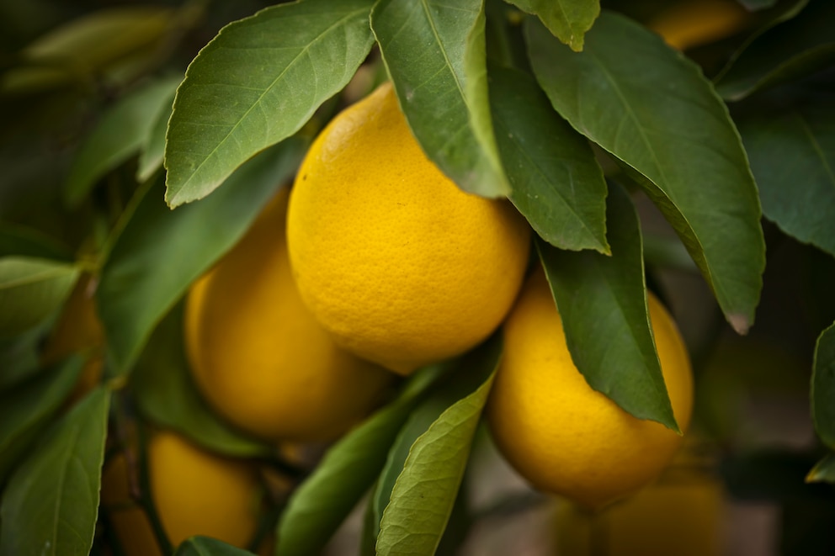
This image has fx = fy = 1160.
Q: Planning a pinch grasp on the ripe lemon at pixel (x=398, y=242): how wide is it?
A: 0.141m B: 0.035m C: 0.070m
A: C
Q: Range to the ripe lemon at pixel (x=398, y=242)?
A: 0.304m B: 0.448m
A: A
